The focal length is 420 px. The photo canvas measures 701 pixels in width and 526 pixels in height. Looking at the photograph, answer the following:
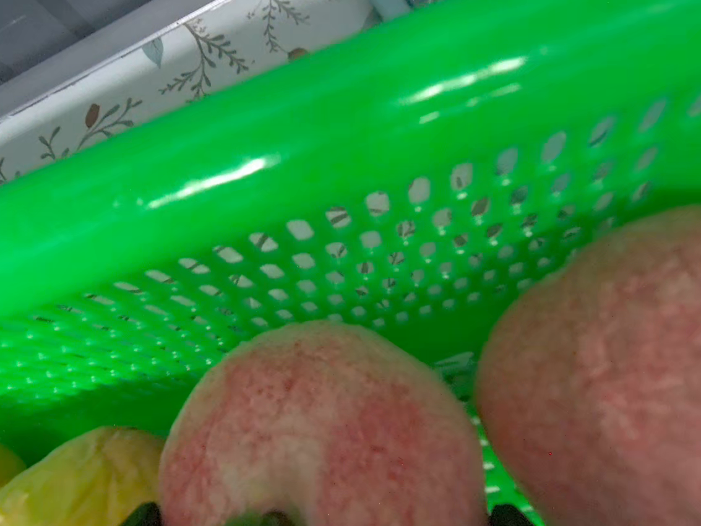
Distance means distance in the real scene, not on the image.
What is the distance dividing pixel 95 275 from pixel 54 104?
17.4cm

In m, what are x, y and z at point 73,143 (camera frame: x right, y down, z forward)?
(-0.134, -0.053, 0.198)

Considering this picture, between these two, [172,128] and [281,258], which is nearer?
[172,128]

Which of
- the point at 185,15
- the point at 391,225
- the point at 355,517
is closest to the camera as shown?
the point at 355,517

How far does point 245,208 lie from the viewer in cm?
7.6

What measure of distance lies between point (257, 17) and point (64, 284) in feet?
0.50

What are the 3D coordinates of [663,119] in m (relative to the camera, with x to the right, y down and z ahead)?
(0.058, -0.024, 0.081)

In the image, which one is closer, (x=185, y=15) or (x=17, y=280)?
(x=17, y=280)

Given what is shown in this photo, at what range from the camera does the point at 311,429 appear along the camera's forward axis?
0.249ft

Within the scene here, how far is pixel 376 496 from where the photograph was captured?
2.85 inches

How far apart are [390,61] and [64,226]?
0.206 ft

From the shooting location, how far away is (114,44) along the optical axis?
0.678 ft

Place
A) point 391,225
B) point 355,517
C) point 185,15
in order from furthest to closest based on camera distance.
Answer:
point 185,15, point 391,225, point 355,517

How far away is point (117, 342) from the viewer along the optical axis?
112mm

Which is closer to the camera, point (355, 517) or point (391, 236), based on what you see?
point (355, 517)

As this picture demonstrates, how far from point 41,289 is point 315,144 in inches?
2.44

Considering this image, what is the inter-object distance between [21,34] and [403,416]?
0.26 metres

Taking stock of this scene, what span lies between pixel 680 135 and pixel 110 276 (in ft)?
0.38

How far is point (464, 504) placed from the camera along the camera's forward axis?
3.13 inches

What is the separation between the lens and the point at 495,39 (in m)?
0.07

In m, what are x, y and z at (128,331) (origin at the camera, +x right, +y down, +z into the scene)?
(-0.060, 0.017, 0.109)

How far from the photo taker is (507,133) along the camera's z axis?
76 mm

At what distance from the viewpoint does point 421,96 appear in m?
0.07
